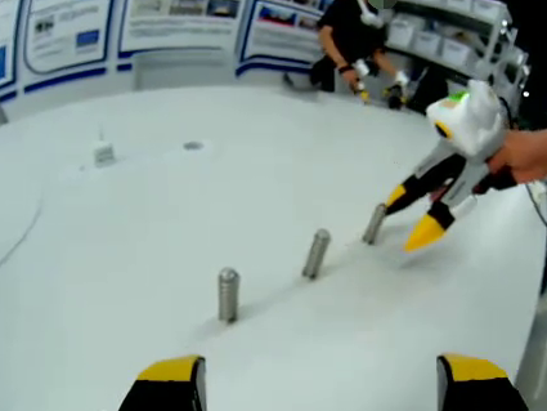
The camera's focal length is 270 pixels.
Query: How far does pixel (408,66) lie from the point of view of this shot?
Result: Approximately 118.6 inches
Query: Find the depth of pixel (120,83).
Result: Approximately 65.7 inches
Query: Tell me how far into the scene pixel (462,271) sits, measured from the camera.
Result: Approximately 12.3 inches
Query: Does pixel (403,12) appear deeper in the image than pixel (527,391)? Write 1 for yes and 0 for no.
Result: 1
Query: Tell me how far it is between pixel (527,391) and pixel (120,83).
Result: Approximately 93.8 inches
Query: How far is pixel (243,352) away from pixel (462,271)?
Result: Approximately 12.5 inches
